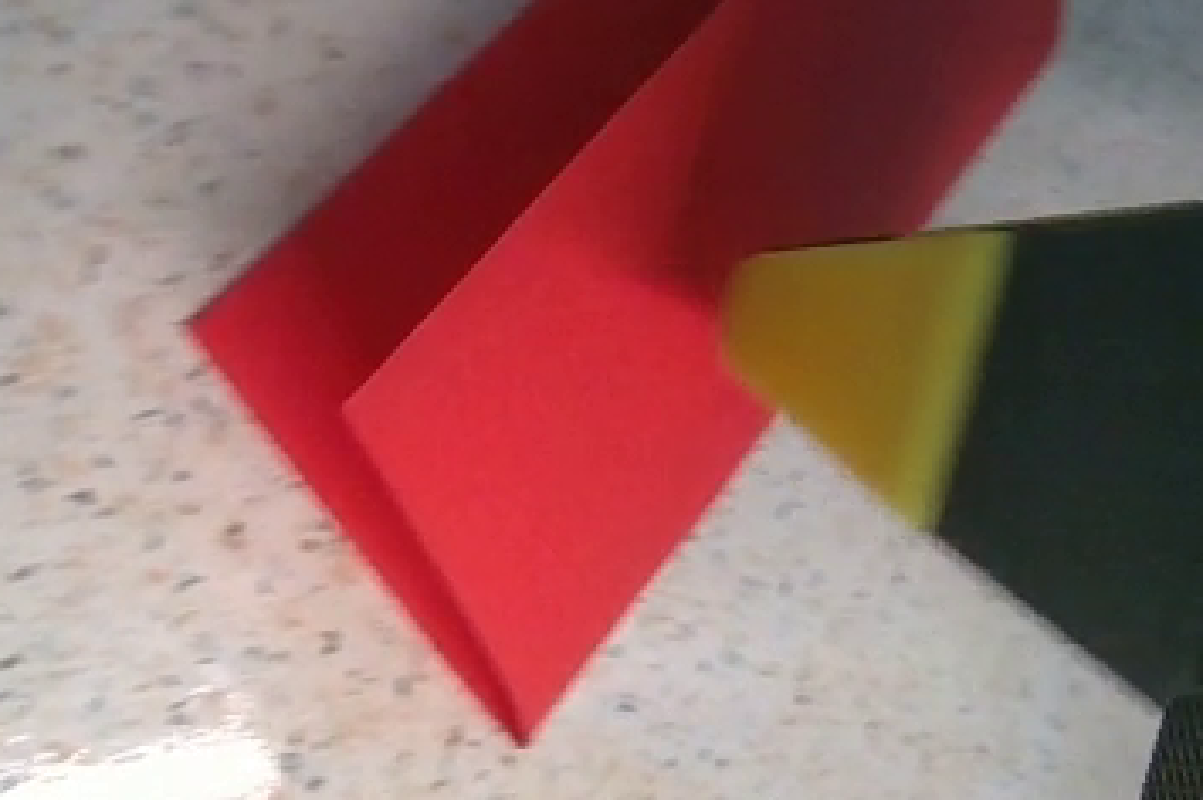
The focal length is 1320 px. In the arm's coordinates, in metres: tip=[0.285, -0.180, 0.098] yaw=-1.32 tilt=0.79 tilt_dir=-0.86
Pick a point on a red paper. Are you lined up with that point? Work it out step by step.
Red paper: pixel (794, 42)
Spot straight below the gripper: (27, 465)
Offset right in the picture: about 0.116 m
Offset up in the picture: about 0.051 m
Picture right, in the arm's axes = (cos(yaw), sin(yaw)) = (cos(-1.32), sin(-1.32)) = (0.248, -0.969)
Picture up, in the arm's axes = (-sin(yaw), cos(yaw)) = (0.969, 0.248)
Move = offset right * picture right + offset up * picture up = 0.116 * (0.248, -0.969) + 0.051 * (0.969, 0.248) = (0.078, -0.100) m
Goal = tip + move = (0.285, -0.180) + (0.078, -0.100) = (0.363, -0.280) m
Length of the move = sqrt(0.078^2 + (-0.100)^2) = 0.127 m
Lined up (within 0.02 m)? 0.127 >= 0.02, so no
